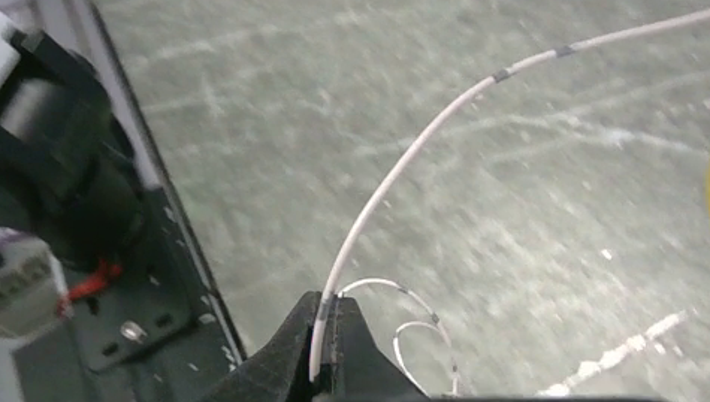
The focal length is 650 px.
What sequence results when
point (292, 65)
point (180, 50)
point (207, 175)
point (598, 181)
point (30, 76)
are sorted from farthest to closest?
1. point (180, 50)
2. point (292, 65)
3. point (207, 175)
4. point (598, 181)
5. point (30, 76)

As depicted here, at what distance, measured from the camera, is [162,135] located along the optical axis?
19.00 inches

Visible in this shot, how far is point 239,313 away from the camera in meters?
0.39

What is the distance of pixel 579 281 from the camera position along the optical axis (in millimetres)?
359

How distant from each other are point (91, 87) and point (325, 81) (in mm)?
181

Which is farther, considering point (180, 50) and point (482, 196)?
point (180, 50)

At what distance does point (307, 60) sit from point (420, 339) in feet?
0.79

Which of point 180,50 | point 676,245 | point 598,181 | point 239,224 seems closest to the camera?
point 676,245

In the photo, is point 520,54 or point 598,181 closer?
point 598,181

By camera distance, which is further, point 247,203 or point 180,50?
point 180,50

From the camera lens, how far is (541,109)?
0.43 metres

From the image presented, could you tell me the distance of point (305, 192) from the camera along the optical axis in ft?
1.41

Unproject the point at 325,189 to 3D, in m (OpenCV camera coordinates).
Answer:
(-0.020, -0.007, 0.428)

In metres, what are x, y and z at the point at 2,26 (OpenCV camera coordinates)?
(-0.166, -0.082, 0.308)

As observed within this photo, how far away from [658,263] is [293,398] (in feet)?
1.06

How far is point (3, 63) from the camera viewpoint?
307 mm

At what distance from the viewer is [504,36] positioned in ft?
1.54

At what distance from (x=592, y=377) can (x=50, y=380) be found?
310mm

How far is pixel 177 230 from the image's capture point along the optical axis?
43.0 centimetres

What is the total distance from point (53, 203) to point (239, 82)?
19.7 centimetres

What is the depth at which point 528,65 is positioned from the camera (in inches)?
17.57

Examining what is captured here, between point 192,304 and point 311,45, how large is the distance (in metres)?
0.22

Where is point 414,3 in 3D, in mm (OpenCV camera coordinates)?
(46, -151, 507)
